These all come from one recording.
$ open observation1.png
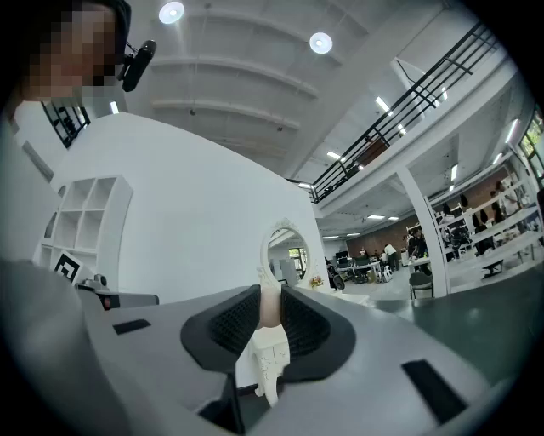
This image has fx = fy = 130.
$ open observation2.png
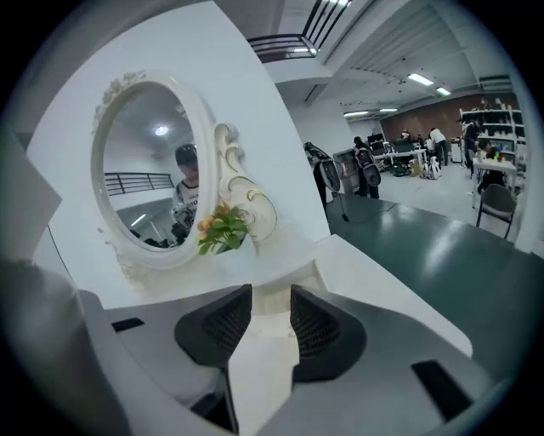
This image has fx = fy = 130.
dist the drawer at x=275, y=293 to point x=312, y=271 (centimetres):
9
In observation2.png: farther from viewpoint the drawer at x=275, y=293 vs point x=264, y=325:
drawer at x=275, y=293
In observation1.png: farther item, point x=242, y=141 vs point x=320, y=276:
point x=242, y=141
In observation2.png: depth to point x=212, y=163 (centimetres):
26
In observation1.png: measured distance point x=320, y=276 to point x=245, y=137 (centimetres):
492
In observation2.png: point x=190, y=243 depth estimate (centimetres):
32
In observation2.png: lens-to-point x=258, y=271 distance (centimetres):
25
